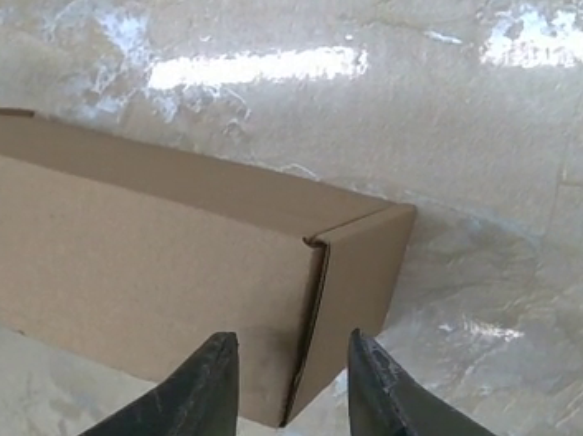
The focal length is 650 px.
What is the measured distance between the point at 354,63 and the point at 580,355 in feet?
0.424

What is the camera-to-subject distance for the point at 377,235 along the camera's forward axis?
0.192m

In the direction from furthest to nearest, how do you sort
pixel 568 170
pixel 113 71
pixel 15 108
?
1. pixel 15 108
2. pixel 113 71
3. pixel 568 170

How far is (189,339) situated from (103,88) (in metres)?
0.153

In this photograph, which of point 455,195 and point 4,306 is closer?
point 4,306

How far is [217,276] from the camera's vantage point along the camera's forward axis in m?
0.163

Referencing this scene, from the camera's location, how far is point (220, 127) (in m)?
0.263

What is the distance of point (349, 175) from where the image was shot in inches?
9.59

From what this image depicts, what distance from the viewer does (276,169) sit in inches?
10.03

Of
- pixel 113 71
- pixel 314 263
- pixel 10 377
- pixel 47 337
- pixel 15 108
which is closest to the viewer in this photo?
pixel 314 263

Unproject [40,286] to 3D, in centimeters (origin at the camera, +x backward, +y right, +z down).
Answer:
(-18.5, -7.2, 2.0)

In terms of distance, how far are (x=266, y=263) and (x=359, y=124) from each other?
0.324 feet

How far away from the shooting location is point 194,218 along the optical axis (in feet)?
0.539

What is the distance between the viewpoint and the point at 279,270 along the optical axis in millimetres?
157

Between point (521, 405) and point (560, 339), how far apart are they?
2.8 cm

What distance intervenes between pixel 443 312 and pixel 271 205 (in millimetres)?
87

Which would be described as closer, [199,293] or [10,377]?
[199,293]

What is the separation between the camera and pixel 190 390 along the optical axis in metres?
0.103

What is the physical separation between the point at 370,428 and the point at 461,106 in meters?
0.153

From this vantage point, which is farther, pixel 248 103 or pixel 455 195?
pixel 248 103

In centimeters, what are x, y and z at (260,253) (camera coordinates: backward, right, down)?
(-15.8, -0.8, 0.9)

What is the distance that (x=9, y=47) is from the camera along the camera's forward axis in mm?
301

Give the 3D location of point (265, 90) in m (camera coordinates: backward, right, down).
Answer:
(-0.253, -0.010, -0.049)
